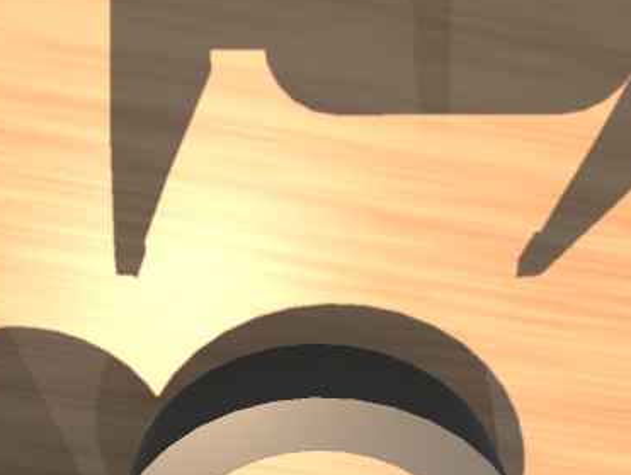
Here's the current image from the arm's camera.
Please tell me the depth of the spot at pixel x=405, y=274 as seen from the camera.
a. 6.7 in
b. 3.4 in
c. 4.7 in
a

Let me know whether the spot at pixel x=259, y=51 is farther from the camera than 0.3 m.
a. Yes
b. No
b

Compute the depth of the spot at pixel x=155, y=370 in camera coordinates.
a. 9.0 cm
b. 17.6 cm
b

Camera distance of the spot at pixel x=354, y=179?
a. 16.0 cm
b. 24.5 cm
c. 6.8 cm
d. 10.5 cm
a

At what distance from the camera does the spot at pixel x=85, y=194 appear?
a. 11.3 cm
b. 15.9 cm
b

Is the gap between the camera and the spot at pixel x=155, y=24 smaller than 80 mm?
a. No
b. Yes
a

